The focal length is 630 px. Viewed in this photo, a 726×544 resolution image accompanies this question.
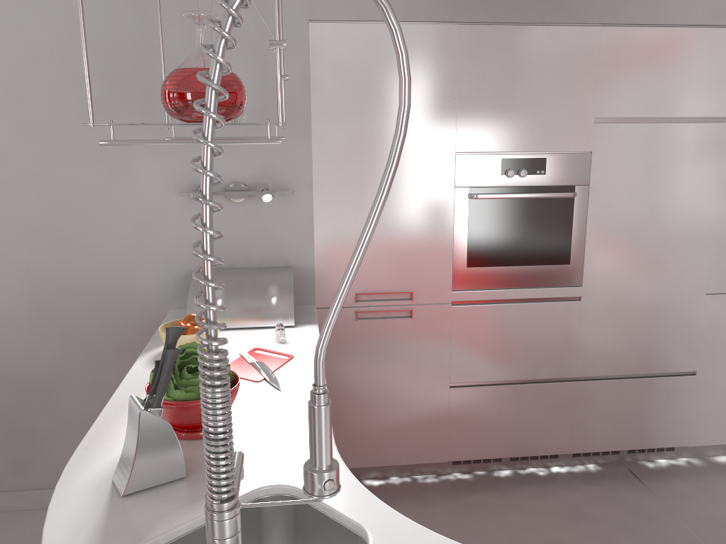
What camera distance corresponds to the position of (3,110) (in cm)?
241

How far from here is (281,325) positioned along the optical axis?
7.30 feet

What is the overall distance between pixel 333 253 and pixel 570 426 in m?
1.41

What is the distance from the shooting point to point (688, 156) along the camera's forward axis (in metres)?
2.75

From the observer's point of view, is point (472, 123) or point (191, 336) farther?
point (472, 123)

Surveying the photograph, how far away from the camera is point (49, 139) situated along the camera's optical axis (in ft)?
8.03

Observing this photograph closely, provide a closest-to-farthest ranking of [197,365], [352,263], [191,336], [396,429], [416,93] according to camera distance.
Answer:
[352,263]
[197,365]
[191,336]
[416,93]
[396,429]

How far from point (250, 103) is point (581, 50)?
138 centimetres

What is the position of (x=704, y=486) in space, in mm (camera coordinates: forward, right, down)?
(2898, 1574, 989)

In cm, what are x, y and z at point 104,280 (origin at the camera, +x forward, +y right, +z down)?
(259, -106, 4)

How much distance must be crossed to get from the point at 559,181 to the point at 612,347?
823 millimetres

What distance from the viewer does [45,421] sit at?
2.69 meters

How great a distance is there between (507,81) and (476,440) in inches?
63.7

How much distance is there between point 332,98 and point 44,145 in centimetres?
114

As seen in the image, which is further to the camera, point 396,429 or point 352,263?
point 396,429

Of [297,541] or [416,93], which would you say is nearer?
[297,541]

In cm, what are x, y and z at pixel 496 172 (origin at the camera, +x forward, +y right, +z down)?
(268, 57, -42)

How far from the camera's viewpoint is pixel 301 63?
2492 mm

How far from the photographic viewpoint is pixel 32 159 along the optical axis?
246 cm

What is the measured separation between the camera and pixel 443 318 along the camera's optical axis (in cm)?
279

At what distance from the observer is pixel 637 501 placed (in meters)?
2.78

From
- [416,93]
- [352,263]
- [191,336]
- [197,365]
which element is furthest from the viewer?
[416,93]

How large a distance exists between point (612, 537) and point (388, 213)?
1604 millimetres
